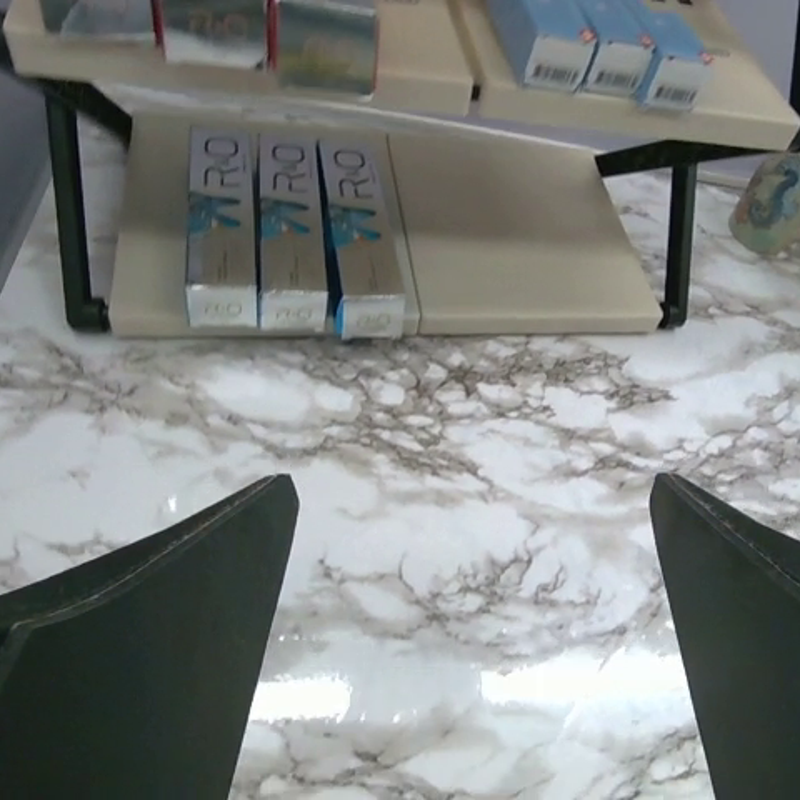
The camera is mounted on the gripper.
The light blue carton at (547,40): still ahead of the fingertips after they advance 71cm in the direction they face? Yes or no?
No
Would you say the light blue carton at (547,40) is left or right of the gripper? Use a full sentence.
To bring the tool in line with the light blue carton at (547,40), nudge it right.
